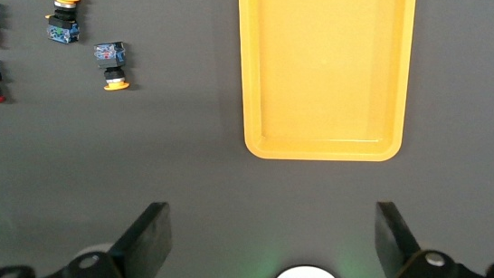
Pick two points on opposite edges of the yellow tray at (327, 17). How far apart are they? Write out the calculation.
True span ≈ 26.3 cm
Edge pixels: (242, 55), (409, 58)
Apparent span = sqrt((409 - 242)^2 + (58 - 55)^2) = 167 px
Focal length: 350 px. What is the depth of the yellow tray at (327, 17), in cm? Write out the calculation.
Distance from the camera = focal length * true span / apparent span = 350 * 26.3 / 167 = 55.1 cm
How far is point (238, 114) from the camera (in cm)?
61.9
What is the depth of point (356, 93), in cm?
59.3
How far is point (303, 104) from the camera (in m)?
0.604
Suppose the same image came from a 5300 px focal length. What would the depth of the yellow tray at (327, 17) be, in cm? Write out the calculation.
Distance from the camera = focal length * true span / apparent span = 5300 * 26.3 / 167 = 834.7 cm
